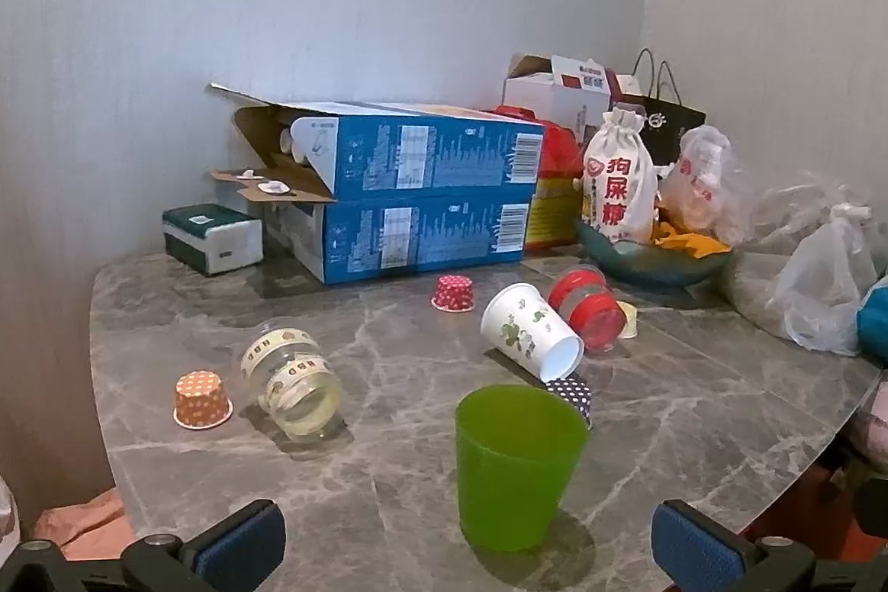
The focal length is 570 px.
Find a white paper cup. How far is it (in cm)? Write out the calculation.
Location: (519, 324)
Edge pixels: (493, 297), (569, 373)
Size in the image = √((569 − 493)² + (373 − 297)²) = 107 px
True size ≈ 9.8 cm
Depth = focal length × true size ÷ size in the image = 570 × 9.8 ÷ 107 = 52.2 cm
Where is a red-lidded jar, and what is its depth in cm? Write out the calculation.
Location: (583, 300)
Edge pixels: (565, 275), (616, 338)
Size in the image = √((616 − 565)² + (338 − 275)²) = 81 px
True size ≈ 8.5 cm
Depth = focal length × true size ÷ size in the image = 570 × 8.5 ÷ 81 = 59.8 cm
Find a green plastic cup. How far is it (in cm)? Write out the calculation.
Location: (519, 438)
Edge pixels: (521, 385), (521, 550)
Size in the image = 550 − 385 = 165 px
True size ≈ 9.9 cm
Depth = focal length × true size ÷ size in the image = 570 × 9.9 ÷ 165 = 34.2 cm
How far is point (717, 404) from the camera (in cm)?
51.4
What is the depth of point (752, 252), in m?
0.74
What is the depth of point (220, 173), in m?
0.72
